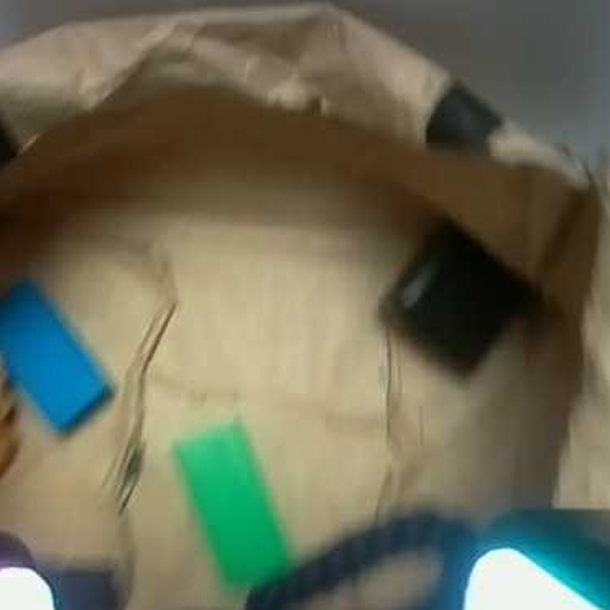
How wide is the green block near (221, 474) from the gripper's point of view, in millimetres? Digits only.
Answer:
28
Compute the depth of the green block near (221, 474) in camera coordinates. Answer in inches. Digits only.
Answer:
8.6
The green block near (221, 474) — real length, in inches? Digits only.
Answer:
2.5
